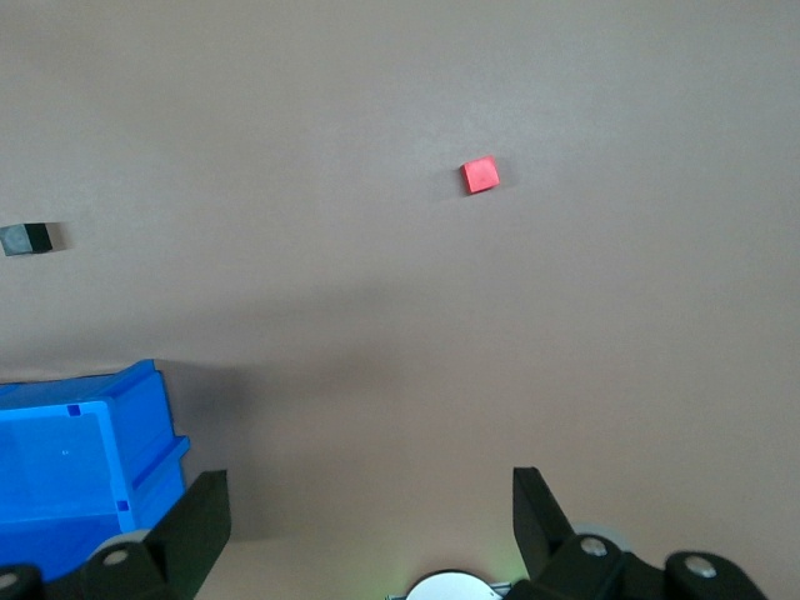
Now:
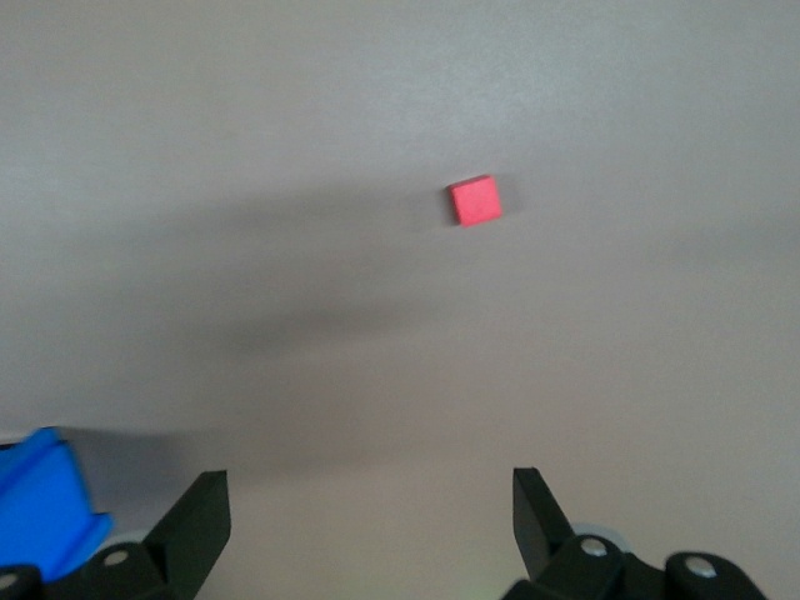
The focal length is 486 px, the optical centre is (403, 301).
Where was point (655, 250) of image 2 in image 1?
[620, 215]
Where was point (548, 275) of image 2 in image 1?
[537, 235]
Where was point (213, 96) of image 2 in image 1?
[292, 104]
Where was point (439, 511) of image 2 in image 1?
[455, 439]
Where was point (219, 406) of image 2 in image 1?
[281, 343]
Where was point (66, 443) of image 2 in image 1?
[160, 372]
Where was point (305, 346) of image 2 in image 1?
[351, 293]
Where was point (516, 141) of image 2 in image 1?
[510, 134]
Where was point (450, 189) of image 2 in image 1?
[461, 168]
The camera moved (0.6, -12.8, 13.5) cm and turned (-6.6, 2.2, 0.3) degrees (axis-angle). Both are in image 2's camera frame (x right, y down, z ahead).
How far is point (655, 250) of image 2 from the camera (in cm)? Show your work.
Same point in image 1: (620, 215)
Lens distortion: small
Without the rotation = (620, 215) rotated by (6.6, -2.2, -0.3) degrees = (603, 157)
Disparity in y = 157 - 250 = -93 px
Pixels from centre = 157 - 301 = -144 px
Depth = (focal length * move down - pixels from centre * move ahead) / disparity = (486 * (-12.8) - (-144) * 13.5) / (-93) = (-6220.8 - (-1944)) / (-93) = -4276.8 / (-93) = 46.0 cm
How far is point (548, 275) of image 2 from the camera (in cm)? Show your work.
Same point in image 1: (537, 235)
Lens distortion: small
Without the rotation = (537, 235) rotated by (6.6, -2.2, -0.3) degrees = (519, 177)
Disparity in y = 177 - 275 = -98 px
Pixels from centre = 177 - 301 = -124 px
Depth = (focal length * move down - pixels from centre * move ahead) / disparity = (486 * (-12.8) - (-124) * 13.5) / (-98) = (-6220.8 - (-1674)) / (-98) = -4546.8 / (-98) = 46.4 cm
